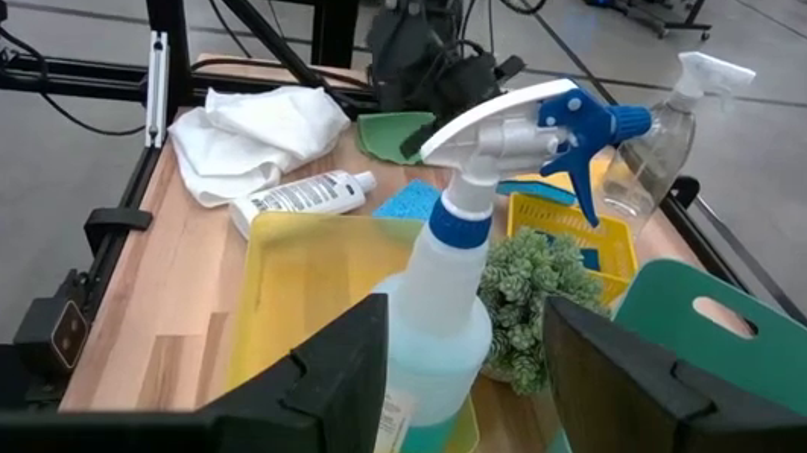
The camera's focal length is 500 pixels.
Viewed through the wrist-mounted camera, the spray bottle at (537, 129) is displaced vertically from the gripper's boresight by 1.9 cm up.
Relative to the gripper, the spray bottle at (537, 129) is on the right.
